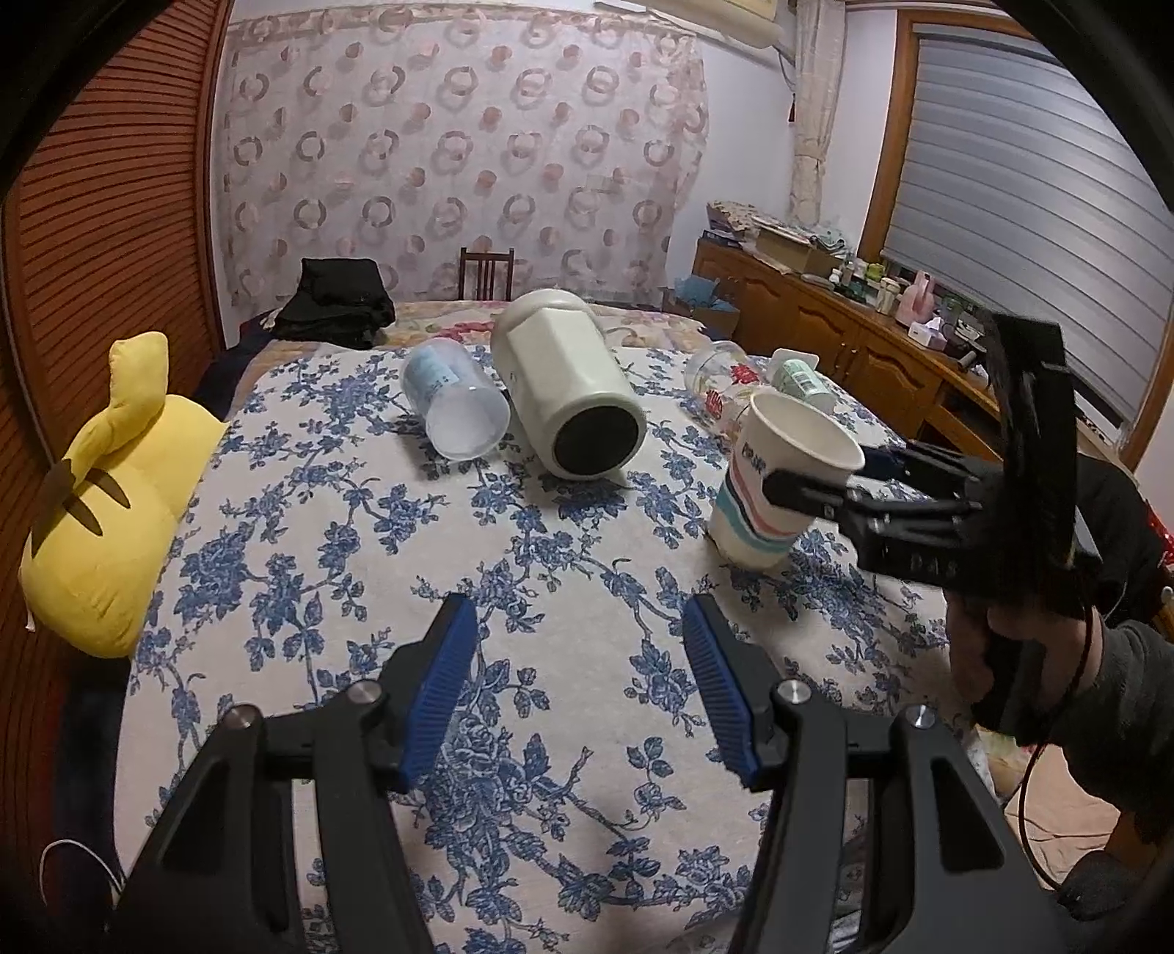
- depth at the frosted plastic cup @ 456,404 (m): 0.26
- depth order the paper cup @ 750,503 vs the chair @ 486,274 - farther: chair
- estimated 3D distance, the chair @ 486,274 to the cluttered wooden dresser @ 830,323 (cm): 150
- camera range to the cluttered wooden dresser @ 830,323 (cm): 142
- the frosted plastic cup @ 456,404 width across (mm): 50
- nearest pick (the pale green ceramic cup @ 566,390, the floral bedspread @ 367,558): floral bedspread
